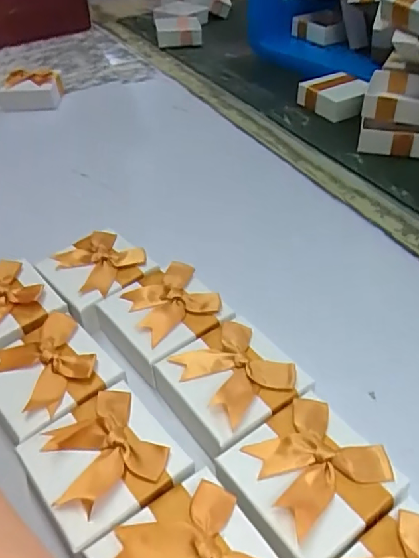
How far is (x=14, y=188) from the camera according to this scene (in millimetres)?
718

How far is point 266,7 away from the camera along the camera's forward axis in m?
0.71

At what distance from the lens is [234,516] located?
24.5 centimetres

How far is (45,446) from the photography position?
276mm

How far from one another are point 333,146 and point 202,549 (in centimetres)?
47.5

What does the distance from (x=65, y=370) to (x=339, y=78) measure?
1.590ft

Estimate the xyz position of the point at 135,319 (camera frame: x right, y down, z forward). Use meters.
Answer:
(-0.049, 0.027, 0.342)

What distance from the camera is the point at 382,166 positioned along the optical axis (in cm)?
54.2

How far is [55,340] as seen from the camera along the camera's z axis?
32.8 cm

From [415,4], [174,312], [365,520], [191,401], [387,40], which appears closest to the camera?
[365,520]

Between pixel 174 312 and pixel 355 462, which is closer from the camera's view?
pixel 355 462

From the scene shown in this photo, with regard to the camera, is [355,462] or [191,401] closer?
[355,462]

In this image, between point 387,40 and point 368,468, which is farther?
point 387,40

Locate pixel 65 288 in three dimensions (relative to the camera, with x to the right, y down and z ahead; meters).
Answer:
(-0.105, 0.007, 0.375)

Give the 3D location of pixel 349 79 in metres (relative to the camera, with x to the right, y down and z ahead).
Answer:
(0.167, -0.238, 0.615)

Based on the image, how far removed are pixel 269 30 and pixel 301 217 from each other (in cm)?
34.5

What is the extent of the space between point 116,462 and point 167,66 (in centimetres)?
68.5

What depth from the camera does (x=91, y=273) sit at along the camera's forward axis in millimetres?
380

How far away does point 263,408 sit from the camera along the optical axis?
0.29 meters

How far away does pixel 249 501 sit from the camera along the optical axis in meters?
0.25

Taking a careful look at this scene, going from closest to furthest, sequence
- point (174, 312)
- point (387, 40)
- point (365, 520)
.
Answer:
point (365, 520)
point (174, 312)
point (387, 40)

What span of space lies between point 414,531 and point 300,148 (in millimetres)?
424

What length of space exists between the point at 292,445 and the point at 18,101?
60.7 centimetres
